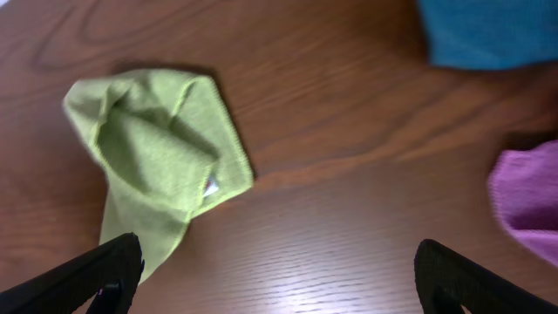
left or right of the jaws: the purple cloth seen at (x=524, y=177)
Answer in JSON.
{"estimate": "right"}
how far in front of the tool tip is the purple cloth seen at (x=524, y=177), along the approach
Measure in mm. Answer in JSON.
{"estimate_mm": 97}
